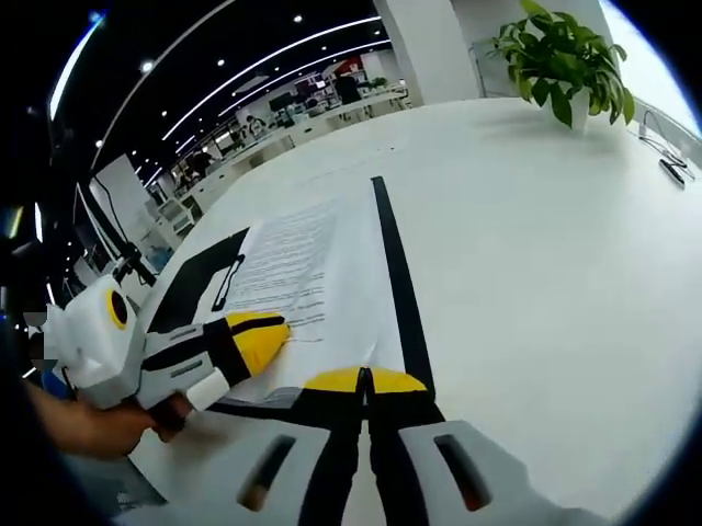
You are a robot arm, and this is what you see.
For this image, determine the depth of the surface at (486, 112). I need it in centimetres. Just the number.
51.2
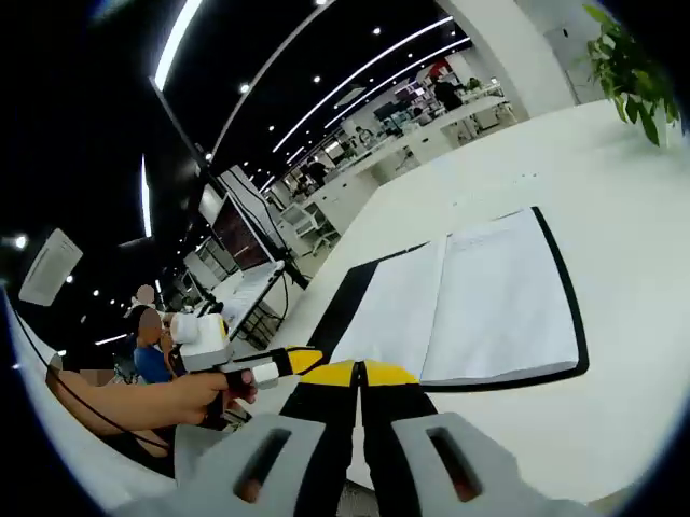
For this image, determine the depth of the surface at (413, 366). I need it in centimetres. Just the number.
26.4
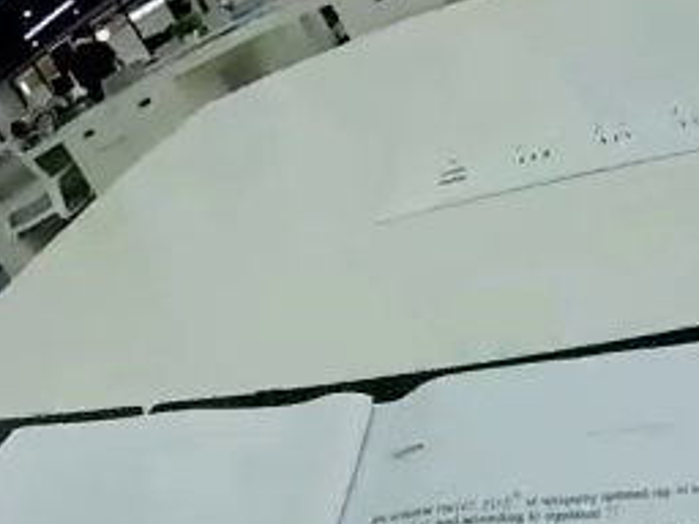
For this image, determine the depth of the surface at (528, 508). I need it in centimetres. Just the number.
11.1
